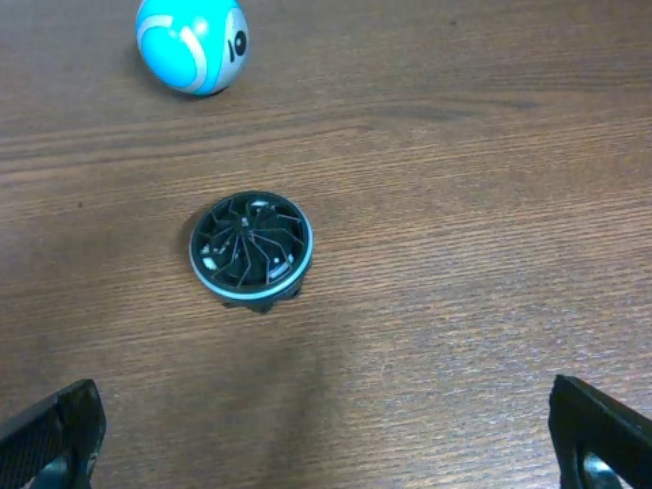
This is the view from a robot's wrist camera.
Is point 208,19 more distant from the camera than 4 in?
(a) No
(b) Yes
(b) Yes
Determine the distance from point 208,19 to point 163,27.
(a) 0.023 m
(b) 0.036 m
(a) 0.023 m
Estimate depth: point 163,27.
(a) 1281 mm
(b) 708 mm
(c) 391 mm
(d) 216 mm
(d) 216 mm
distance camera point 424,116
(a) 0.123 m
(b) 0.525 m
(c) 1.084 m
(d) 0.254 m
(d) 0.254 m
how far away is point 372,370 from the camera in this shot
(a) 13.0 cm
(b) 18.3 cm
(b) 18.3 cm
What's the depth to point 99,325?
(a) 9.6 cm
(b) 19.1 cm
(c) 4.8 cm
(b) 19.1 cm
